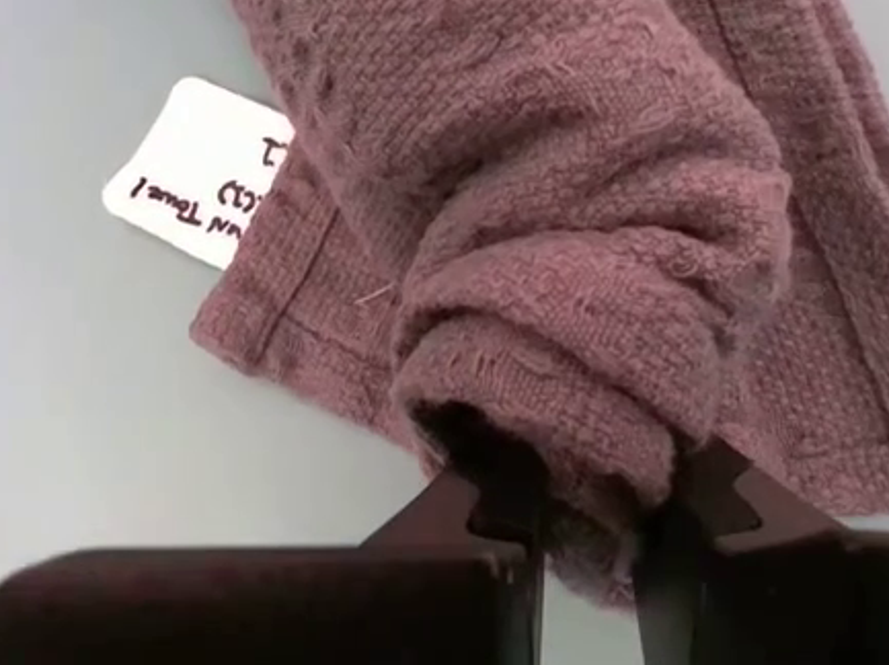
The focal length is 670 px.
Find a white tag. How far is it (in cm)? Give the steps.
Location: (187, 189)
Endpoints: (162, 237), (235, 94)
Apparent span = sqrt((235 - 162)^2 + (237 - 94)^2) = 161 px
Actual span ≈ 3.9 cm
Distance = focal length * actual span / apparent span = 670 * 3.9 / 161 = 16.2 cm
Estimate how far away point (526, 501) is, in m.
0.067
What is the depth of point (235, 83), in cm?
16.2
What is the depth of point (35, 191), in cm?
17.2
